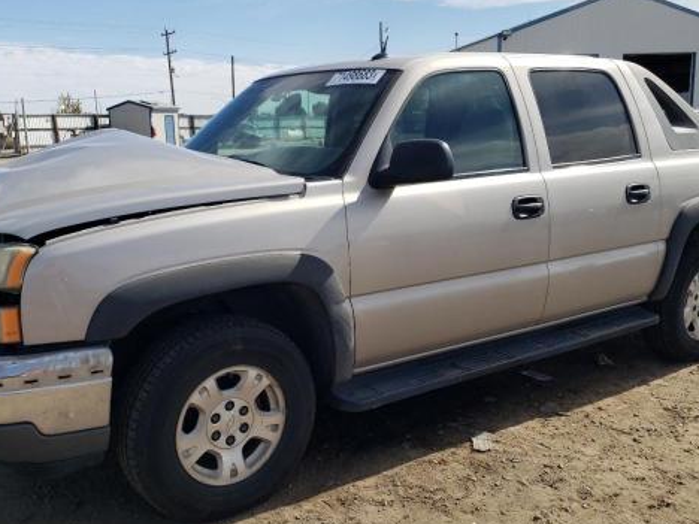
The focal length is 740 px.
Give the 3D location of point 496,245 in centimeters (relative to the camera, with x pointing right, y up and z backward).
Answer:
(71, 8, -360)

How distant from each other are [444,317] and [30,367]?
1.82 meters

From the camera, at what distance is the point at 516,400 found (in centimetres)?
429

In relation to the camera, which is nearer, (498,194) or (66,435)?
(66,435)

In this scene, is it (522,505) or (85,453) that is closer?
(85,453)

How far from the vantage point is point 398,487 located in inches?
130

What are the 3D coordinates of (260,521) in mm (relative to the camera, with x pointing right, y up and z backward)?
(-364, -1062, -3033)

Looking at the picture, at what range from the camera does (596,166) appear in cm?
408

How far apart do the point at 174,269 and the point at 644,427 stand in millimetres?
2639

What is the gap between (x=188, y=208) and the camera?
2.82 metres

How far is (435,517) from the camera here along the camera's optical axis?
3.05 meters

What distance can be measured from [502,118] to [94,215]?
7.01 feet

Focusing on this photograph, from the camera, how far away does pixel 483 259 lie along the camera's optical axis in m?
3.56

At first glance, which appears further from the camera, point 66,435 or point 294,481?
point 294,481

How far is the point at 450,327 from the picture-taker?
3.55 meters

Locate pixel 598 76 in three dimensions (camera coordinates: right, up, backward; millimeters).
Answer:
(1454, 1083, -4339)

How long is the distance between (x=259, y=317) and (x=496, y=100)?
167cm

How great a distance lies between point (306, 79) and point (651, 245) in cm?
222

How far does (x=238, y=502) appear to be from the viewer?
3.00 metres

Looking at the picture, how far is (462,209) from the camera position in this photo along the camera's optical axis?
3.46 m

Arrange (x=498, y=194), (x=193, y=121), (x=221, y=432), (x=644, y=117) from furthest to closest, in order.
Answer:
(x=193, y=121) > (x=644, y=117) > (x=498, y=194) > (x=221, y=432)

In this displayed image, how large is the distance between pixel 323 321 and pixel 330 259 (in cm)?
27

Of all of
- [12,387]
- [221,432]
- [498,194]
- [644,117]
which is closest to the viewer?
[12,387]
